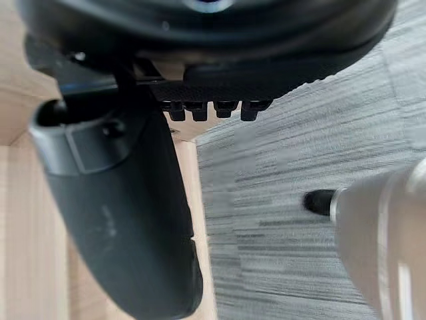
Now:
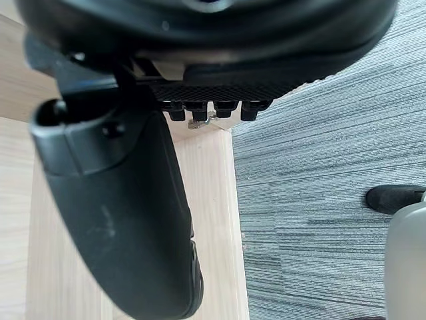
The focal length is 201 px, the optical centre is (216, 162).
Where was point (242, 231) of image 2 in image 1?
[207, 234]
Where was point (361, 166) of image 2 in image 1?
[299, 173]
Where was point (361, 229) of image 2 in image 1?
[300, 229]
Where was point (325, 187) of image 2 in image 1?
[271, 191]
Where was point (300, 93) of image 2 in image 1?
hidden
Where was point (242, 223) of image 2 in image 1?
[207, 227]
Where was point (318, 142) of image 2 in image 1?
[265, 151]
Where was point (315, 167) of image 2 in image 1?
[263, 174]
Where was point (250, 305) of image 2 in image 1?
[216, 301]
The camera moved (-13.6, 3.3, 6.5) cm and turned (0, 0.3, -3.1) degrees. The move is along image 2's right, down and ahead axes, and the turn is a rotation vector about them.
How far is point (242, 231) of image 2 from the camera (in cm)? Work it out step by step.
Same point in image 1: (207, 234)
Lens distortion: small
With the camera's turn undone = (207, 234) rotated by (0, -0.3, 3.1) degrees = (202, 233)
Shift in x = 202 - 242 = -40 px
Pixels from centre = 202 - 216 = -14 px
Depth = (focal length · move right - pixels from centre · move ahead) / shift = (201 · (-13.6) - (-14) · 6.5) / (-40) = (-2733.6 - (-91)) / (-40) = -2642.6 / (-40) = 66.1 cm
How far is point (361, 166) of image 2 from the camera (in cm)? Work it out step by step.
Same point in image 1: (299, 173)
Lens distortion: small
With the camera's turn undone = (299, 173) rotated by (0, -0.3, 3.1) degrees = (297, 177)
Shift in x = 297 - 361 = -64 px
Pixels from centre = 297 - 216 = 81 px
Depth = (focal length · move right - pixels from centre · move ahead) / shift = (201 · (-13.6) - 81 · 6.5) / (-64) = (-2733.6 - 526.5) / (-64) = -3260.1 / (-64) = 50.9 cm
